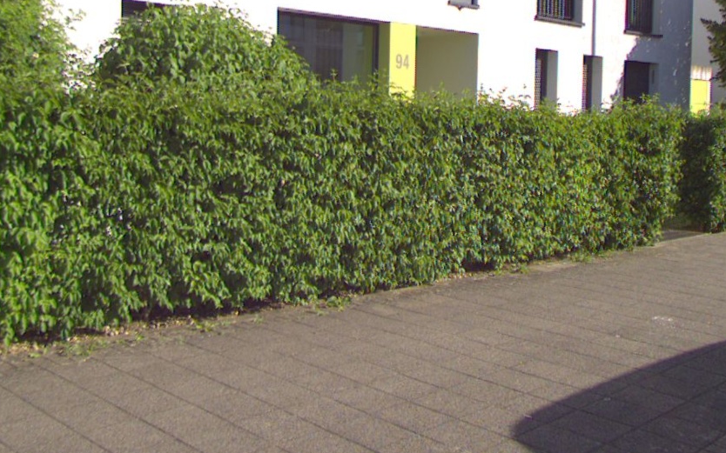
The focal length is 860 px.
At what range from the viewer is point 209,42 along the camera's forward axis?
6.73 metres

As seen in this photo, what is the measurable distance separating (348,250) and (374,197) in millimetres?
439

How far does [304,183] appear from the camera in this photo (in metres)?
6.05

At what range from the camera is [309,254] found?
6325 mm

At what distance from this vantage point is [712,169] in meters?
11.3

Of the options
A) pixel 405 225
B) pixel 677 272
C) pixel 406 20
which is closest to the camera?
pixel 405 225

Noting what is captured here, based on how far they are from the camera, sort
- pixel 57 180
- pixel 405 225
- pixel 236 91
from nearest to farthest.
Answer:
pixel 57 180
pixel 236 91
pixel 405 225

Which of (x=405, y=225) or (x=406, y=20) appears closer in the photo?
(x=405, y=225)

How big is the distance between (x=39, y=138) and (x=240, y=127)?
55.1 inches

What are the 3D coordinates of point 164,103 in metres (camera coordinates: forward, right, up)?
(5.24, -1.23, 0.74)

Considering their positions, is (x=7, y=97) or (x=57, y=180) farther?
(x=57, y=180)

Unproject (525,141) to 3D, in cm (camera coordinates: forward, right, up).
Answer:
(807, 149, 77)

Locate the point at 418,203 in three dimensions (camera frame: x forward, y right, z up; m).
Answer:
(7.05, 0.44, 0.18)

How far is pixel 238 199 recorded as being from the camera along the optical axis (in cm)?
575

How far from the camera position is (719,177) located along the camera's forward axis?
37.1 feet

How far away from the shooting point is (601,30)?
1579 centimetres

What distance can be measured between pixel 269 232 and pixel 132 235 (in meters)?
1.08

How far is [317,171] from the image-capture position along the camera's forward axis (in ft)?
20.2

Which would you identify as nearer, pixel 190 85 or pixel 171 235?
pixel 171 235

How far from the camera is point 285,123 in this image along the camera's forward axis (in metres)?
5.90

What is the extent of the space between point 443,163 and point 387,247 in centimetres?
88

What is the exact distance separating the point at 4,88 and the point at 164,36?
2.09 metres

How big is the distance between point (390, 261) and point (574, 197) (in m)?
2.53
